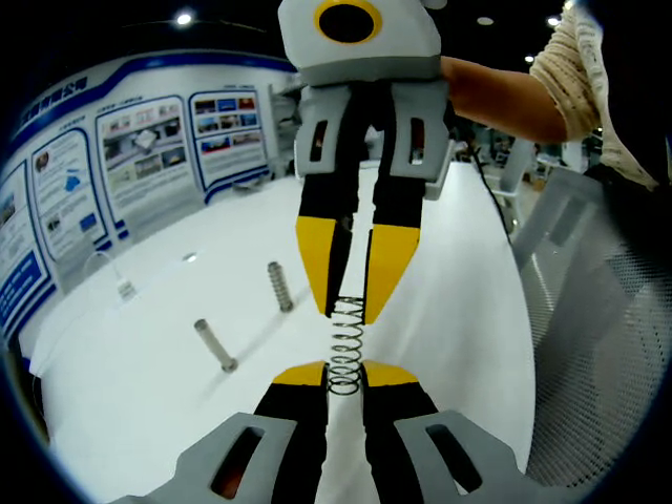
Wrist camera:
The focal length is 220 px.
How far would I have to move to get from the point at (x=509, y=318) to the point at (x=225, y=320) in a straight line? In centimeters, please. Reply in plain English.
The distance of the point at (x=509, y=318) from the point at (x=225, y=320) is about 31.4 cm.

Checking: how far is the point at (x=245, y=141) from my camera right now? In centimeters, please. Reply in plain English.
Relative to the camera, the point at (x=245, y=141) sits at a depth of 214.4 cm.

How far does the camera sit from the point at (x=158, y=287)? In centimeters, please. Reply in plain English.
The z-distance from the camera to the point at (x=158, y=287) is 31.5 cm.

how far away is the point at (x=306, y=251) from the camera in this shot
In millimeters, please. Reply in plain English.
Seen from the camera, the point at (x=306, y=251) lies at a depth of 102 mm.

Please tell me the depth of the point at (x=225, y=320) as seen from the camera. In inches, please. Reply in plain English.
The distance from the camera to the point at (x=225, y=320) is 9.1 in.

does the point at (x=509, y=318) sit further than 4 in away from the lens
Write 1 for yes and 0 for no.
1

